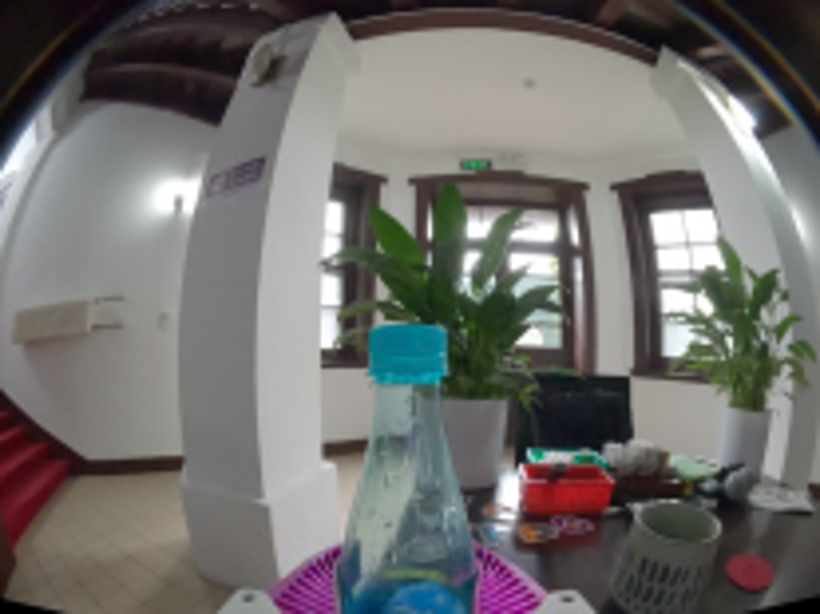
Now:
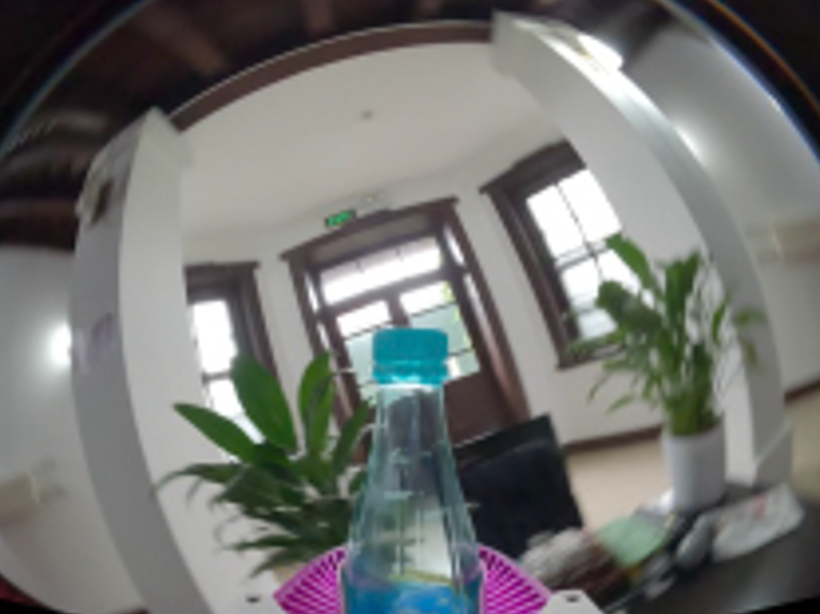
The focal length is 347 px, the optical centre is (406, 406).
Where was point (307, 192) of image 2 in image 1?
[452, 131]
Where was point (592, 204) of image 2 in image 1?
[706, 240]
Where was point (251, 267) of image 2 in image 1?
[379, 181]
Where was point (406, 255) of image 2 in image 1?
[526, 220]
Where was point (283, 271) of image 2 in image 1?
[408, 194]
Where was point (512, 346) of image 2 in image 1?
[599, 336]
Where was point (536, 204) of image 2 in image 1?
[658, 221]
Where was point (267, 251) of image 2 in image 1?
[398, 171]
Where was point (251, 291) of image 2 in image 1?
[372, 202]
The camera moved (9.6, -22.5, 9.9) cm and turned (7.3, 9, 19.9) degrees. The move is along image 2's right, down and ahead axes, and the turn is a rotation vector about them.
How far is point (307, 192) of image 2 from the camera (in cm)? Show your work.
Match in image 1: (452, 131)
Lens distortion: too large to triangulate
Depth by eye ≈ 267.3 cm
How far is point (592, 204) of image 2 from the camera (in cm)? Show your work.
Match in image 1: (706, 240)
Lens distortion: too large to triangulate
Depth by eye ≈ 239.4 cm
